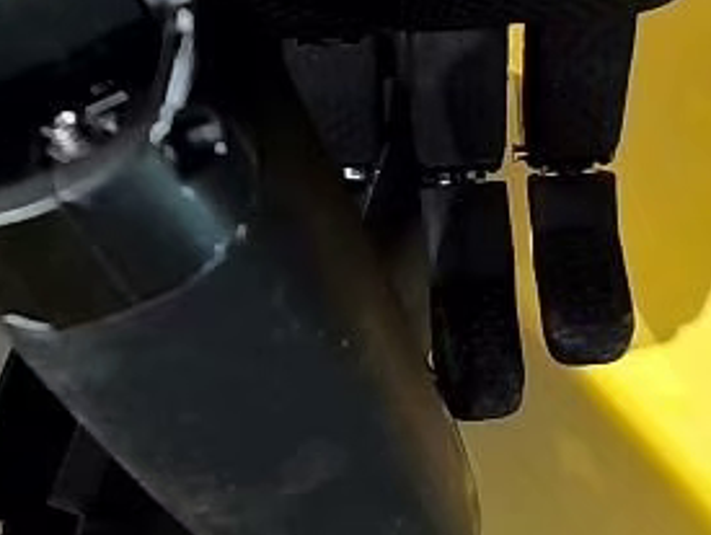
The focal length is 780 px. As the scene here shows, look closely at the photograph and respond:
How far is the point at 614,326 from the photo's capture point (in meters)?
0.135

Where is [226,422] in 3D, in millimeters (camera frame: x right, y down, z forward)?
(-11, 13, 63)

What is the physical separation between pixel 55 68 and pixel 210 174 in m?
0.012

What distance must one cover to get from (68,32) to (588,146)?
10.3 centimetres

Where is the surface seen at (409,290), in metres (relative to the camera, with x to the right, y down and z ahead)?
(0.009, 0.004, 0.132)

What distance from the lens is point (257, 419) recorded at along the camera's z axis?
0.209 ft

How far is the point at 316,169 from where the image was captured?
63 mm

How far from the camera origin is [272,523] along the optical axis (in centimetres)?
6.9

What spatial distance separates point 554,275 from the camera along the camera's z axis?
14.0cm

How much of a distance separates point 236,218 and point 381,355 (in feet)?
0.065

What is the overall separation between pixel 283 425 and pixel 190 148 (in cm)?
2.5

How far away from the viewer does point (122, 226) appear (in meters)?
0.053

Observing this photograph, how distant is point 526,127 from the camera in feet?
0.473

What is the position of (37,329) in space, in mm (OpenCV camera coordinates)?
(-23, 5, 56)

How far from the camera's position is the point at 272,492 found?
0.068m

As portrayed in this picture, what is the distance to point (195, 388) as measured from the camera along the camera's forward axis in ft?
0.200
